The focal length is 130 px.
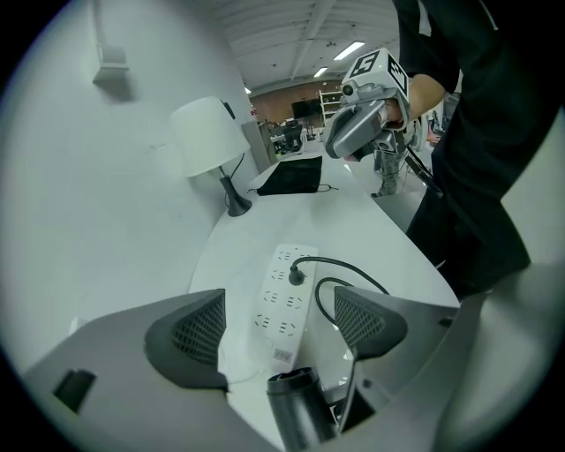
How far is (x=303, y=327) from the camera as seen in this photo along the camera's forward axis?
17.5 centimetres

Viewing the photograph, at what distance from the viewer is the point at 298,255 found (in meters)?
0.265

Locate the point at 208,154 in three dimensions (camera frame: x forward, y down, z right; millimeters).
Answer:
(271, -174, -175)

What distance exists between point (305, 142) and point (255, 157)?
2.781 m

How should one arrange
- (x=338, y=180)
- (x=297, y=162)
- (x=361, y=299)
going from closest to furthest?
(x=361, y=299), (x=338, y=180), (x=297, y=162)

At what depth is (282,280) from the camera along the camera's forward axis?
23.4 cm

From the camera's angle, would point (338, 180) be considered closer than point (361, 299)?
No

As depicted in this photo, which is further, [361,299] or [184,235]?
[184,235]

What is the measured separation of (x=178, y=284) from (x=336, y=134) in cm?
43.9

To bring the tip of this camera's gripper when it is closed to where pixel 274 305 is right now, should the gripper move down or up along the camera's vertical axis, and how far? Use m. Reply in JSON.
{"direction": "down", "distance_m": 0.080}

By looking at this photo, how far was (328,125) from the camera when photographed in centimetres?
17.8

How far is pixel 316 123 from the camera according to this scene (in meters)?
3.275

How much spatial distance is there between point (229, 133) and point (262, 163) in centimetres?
96.0

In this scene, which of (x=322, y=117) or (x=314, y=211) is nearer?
(x=314, y=211)

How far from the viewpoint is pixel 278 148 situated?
319.5 centimetres

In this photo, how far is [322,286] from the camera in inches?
9.18

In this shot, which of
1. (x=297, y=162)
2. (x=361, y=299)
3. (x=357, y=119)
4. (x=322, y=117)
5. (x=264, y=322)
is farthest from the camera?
(x=322, y=117)

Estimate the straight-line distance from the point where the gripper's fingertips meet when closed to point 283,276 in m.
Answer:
0.135

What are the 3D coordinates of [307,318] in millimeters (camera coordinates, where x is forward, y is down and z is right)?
(191, 151, 41)

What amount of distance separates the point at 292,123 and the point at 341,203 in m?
3.574

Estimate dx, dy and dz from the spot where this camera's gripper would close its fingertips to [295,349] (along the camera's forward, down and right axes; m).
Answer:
(0.047, 0.131, 0.011)

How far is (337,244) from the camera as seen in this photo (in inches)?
11.51

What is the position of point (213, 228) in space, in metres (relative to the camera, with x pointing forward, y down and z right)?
(0.444, 0.006, -0.247)

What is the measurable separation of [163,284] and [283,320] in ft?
0.863

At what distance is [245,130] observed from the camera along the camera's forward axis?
3.140 feet

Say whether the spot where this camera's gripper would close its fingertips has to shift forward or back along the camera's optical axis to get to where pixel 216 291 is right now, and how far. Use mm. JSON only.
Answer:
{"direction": "back", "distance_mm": 33}

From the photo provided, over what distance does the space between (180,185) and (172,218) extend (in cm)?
10.6
